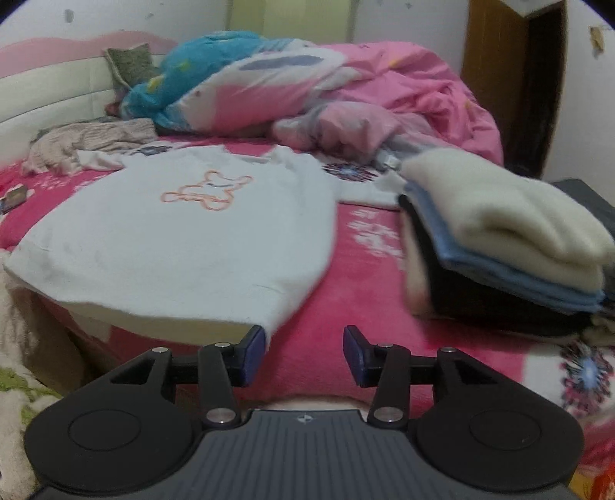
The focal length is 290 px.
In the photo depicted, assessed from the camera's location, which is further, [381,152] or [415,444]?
[381,152]

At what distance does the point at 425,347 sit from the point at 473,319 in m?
0.057

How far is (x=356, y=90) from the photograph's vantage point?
2.496ft

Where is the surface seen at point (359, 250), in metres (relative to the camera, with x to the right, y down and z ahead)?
(0.067, -0.018, 0.358)

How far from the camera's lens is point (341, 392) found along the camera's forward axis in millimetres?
204

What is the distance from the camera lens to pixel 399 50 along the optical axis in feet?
2.614

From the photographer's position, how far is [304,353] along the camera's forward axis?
228 mm

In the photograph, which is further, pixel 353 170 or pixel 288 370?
pixel 353 170

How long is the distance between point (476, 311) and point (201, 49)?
1095mm

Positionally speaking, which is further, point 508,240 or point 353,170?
point 353,170

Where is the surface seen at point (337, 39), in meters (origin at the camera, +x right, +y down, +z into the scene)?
(0.239, -1.729, 1.698)

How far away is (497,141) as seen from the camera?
32.20 inches

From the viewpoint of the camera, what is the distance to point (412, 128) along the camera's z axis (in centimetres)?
68.3

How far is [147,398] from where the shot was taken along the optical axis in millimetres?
57

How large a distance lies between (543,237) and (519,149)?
2.697 meters

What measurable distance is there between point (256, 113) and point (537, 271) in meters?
0.786

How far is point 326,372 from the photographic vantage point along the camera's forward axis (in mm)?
216
